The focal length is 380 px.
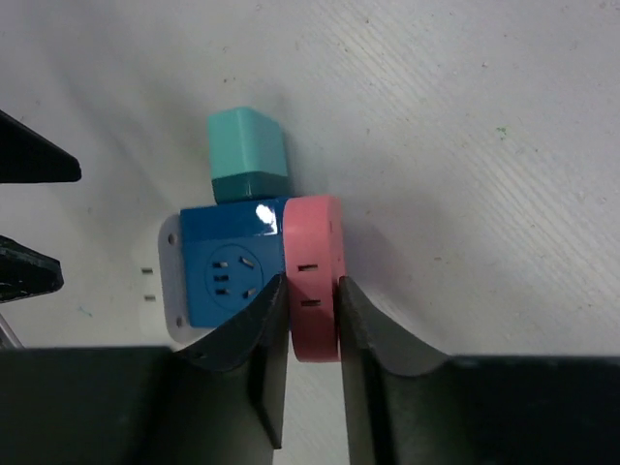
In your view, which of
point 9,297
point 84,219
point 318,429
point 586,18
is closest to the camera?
point 9,297

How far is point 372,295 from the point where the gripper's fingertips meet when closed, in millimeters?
74

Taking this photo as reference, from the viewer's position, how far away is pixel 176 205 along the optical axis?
0.253 metres

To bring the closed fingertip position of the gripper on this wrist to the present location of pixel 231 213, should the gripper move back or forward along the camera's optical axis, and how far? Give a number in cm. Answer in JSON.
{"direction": "forward", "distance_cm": 2.3}

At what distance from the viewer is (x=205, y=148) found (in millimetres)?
240

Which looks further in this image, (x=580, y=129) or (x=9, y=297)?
(x=580, y=129)

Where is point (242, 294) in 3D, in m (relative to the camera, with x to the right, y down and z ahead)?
(-0.034, 0.025, 0.172)

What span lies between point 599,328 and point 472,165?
9.8 cm

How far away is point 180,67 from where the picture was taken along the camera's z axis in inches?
9.41

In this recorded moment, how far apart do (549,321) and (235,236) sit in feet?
0.516

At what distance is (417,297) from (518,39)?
0.444 feet

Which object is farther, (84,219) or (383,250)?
(84,219)

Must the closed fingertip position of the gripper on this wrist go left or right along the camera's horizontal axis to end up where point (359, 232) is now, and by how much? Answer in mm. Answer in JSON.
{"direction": "right", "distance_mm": 25}

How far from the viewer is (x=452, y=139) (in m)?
0.191

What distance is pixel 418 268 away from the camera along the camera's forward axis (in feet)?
0.670

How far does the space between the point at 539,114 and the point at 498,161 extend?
2.7 centimetres

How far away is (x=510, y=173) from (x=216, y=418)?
0.178 m

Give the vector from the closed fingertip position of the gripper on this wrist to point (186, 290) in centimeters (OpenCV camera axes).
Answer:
(-6.1, 0.7, 3.1)

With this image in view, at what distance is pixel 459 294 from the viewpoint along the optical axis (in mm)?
199

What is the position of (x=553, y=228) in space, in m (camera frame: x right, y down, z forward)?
(0.113, -0.005, 0.181)

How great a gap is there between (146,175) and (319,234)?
0.177 metres

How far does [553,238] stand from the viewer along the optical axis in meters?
0.181

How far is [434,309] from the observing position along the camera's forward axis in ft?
0.670

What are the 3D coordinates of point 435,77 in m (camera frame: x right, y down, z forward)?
(0.059, -0.081, 0.190)

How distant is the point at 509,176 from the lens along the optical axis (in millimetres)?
185

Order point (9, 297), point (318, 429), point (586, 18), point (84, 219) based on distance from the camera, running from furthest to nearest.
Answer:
point (84, 219) > point (318, 429) > point (586, 18) > point (9, 297)

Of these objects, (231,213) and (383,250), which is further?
(383,250)
